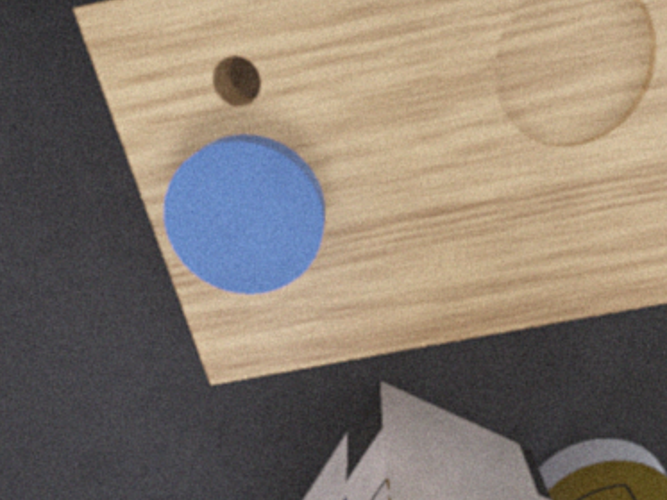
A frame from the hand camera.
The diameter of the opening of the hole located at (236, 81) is 1.4 cm.
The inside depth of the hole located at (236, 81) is 2.6 cm.
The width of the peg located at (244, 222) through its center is 4.9 cm.
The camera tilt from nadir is 20°.
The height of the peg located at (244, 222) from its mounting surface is 1.3 cm.
